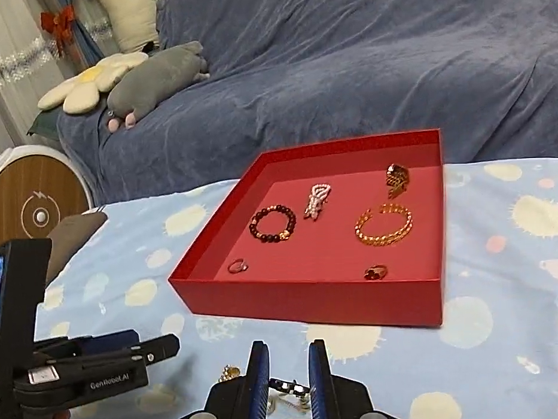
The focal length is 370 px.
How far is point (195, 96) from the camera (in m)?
1.110
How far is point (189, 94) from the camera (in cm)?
116.4
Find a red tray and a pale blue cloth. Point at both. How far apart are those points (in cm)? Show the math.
Red tray: pixel (311, 297), depth ~ 27.5 cm
Pale blue cloth: pixel (488, 332), depth ~ 23.7 cm
Gap in the image plane ~ 13.1 cm
Depth gap = 27.5 - 23.7 = 3.8 cm
Straight-line distance = sqrt(gap in the image plane**2 + depth gap**2) = sqrt(13.1**2 + 3.8**2) = 13.6 cm
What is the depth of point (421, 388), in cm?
22.6
